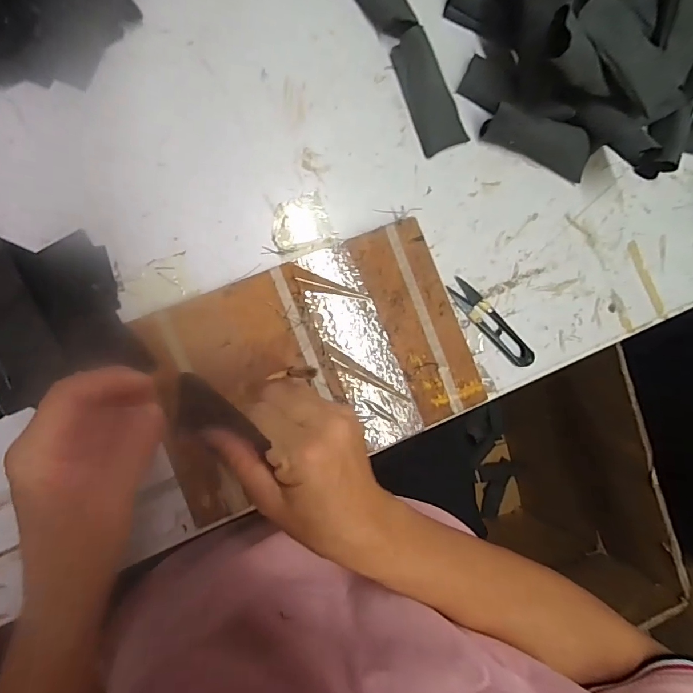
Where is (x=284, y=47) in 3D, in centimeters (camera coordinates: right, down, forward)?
(-5.8, -27.3, 40.5)

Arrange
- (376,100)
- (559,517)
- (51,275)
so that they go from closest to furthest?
(51,275) < (376,100) < (559,517)

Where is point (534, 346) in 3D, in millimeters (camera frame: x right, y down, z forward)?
(172, -1, 436)

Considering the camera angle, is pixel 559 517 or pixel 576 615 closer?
pixel 576 615

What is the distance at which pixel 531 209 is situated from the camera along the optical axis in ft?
1.45

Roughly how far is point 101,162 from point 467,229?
331 mm

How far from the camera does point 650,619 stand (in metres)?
0.75

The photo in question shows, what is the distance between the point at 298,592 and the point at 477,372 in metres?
0.23

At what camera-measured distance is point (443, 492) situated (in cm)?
103.5

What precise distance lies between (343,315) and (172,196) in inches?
7.12

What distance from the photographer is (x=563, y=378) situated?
93.6 cm

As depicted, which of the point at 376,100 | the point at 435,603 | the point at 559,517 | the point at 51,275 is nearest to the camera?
the point at 435,603

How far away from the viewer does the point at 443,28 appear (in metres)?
0.43

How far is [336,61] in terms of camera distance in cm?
41.4

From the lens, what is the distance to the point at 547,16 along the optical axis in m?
0.36

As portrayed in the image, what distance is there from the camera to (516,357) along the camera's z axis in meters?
0.43

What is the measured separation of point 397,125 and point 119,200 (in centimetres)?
25.8

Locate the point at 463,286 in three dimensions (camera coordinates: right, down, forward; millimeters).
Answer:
(107, -56, 429)

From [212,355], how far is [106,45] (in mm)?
283

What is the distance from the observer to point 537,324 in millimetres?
441

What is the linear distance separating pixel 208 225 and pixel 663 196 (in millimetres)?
438

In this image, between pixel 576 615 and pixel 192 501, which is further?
pixel 192 501

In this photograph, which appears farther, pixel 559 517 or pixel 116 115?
pixel 559 517
